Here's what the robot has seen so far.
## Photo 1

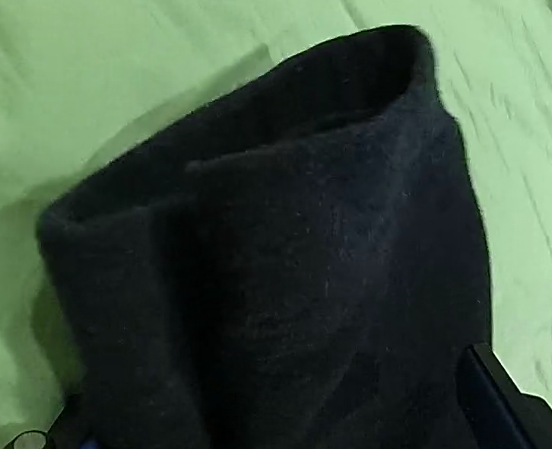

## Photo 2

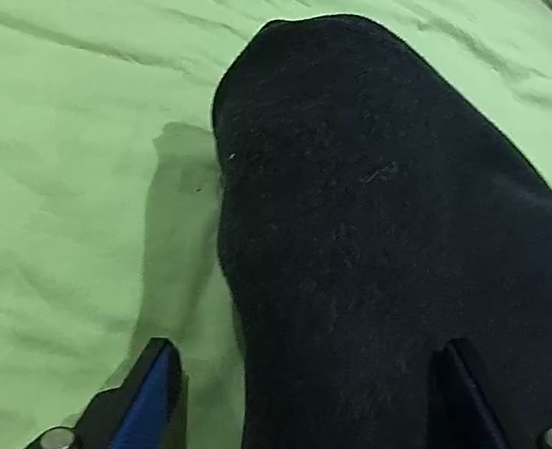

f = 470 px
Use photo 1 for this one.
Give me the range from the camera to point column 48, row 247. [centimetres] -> ~8.5 cm
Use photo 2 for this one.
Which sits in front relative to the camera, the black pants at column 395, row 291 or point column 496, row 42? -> the black pants at column 395, row 291
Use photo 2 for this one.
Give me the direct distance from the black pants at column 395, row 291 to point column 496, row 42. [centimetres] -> ~33.7 cm
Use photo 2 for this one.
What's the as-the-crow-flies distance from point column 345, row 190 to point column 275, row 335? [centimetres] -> ~3.7 cm
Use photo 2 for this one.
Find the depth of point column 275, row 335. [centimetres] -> ~9.8 cm
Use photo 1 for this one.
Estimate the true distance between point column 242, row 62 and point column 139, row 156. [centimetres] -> ~5.2 cm
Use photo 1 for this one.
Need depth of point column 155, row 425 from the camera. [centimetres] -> ~9.0 cm
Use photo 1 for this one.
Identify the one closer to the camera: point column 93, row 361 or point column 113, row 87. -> point column 93, row 361
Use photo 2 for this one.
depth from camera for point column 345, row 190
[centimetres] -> ~10.8 cm
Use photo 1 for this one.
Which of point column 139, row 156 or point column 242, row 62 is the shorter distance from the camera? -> point column 139, row 156
